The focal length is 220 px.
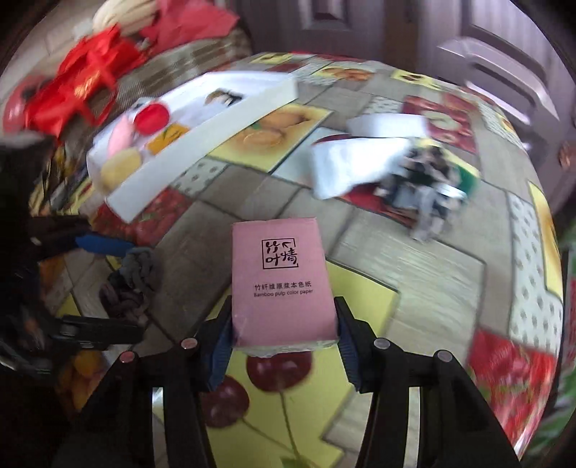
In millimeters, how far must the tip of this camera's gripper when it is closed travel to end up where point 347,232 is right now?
68

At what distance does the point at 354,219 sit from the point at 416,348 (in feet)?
0.34

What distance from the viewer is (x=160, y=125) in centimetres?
28.5

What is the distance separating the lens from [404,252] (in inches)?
5.57

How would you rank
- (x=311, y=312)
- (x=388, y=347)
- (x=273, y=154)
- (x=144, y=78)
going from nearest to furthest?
(x=388, y=347) < (x=311, y=312) < (x=273, y=154) < (x=144, y=78)

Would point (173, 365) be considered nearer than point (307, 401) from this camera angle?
Yes

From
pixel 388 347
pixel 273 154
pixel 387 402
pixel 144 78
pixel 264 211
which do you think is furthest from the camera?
pixel 144 78

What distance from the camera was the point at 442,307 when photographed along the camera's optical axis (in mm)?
115

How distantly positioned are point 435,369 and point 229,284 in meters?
0.13

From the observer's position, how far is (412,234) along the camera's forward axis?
14.7 cm

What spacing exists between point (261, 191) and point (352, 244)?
0.09m

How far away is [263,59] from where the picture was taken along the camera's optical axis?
19.42 inches

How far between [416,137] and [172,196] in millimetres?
235

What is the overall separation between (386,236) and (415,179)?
4.7cm

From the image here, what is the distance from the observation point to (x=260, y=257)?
10.8 cm

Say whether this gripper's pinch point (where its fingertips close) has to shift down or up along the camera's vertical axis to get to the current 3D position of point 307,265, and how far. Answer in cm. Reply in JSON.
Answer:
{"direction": "up", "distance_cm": 2.6}

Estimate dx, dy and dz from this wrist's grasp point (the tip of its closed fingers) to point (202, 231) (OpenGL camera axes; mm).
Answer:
(-70, 46, -44)

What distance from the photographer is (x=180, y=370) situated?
0.06 m

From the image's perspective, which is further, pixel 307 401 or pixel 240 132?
pixel 240 132

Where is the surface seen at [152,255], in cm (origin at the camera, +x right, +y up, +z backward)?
(-10.1, -0.9, -14.6)

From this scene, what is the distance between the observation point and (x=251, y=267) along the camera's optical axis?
0.345 feet

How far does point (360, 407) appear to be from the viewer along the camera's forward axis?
3.70 inches

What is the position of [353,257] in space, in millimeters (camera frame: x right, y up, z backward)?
(46, -9, -146)

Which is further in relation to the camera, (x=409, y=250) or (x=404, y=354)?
(x=409, y=250)

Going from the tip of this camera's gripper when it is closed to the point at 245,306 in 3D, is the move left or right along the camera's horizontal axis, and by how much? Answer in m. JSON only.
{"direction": "left", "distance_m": 0.019}

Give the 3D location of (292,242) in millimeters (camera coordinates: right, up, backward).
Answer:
(3, 1, -112)

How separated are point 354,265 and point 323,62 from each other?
0.55m
